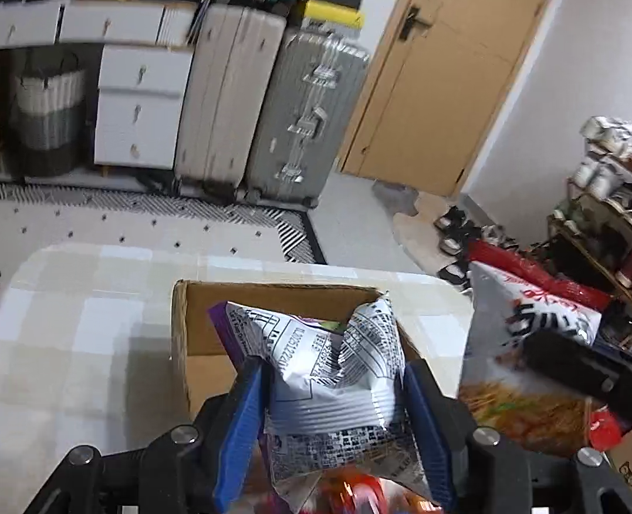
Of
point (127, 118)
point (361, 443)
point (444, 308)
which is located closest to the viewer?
point (361, 443)

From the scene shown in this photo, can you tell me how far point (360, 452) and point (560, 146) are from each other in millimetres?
2338

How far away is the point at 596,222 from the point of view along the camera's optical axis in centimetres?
134.5

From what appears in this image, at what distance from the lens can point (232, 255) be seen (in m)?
1.332

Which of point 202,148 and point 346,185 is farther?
point 346,185

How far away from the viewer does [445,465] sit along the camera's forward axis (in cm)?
6.4

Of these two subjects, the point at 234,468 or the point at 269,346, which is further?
the point at 269,346

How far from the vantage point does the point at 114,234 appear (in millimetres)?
1196

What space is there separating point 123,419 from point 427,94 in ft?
7.603

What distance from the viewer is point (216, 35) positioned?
118.6cm

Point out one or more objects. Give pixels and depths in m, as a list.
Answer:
- open cardboard box [196,339]: 0.340 m
- checked table [53,375]: 0.284 m
- shoe rack [631,228]: 1.075 m

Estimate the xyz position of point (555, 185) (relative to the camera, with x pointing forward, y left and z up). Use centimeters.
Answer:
(178.9, -142.2, 44.5)

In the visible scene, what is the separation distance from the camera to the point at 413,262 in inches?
66.56

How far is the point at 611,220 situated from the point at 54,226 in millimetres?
2366

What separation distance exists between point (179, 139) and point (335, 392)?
1.577m

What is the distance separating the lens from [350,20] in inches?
52.75

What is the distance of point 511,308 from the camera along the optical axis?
155 millimetres

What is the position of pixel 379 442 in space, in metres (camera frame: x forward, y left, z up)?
(0.095, -0.018, -0.054)
